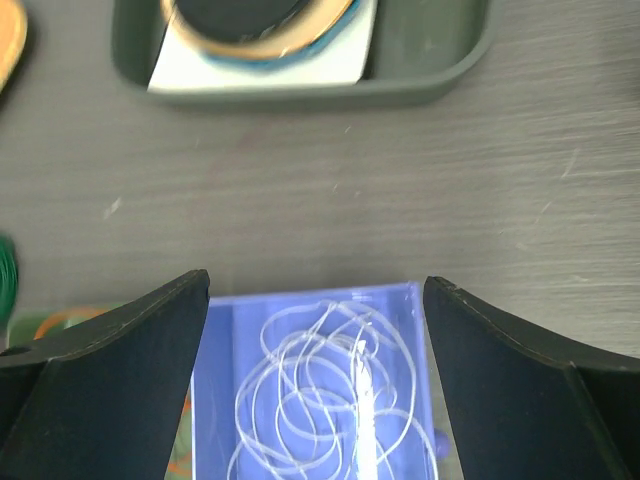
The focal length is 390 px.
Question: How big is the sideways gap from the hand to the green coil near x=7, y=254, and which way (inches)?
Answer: 13.2 to the left

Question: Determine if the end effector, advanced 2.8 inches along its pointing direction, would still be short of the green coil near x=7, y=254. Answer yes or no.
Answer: Yes

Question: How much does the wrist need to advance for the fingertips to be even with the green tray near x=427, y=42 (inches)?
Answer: 11.3

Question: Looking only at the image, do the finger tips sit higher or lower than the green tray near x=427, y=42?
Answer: Lower

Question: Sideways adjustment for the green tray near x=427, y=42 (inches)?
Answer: 3.9 to the right

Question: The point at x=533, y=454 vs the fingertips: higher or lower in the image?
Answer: Lower

